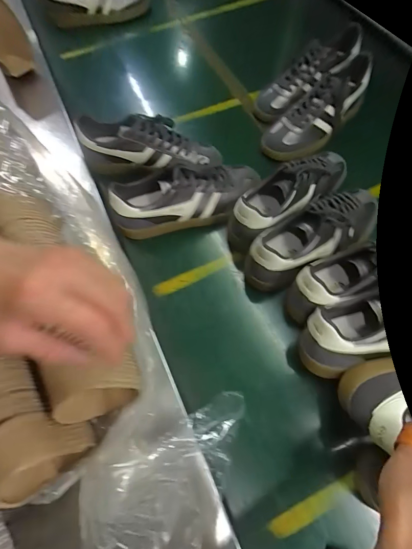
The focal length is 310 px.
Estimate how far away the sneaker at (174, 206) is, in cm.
52.5
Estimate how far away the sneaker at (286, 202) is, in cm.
51.9
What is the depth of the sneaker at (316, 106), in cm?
60.3
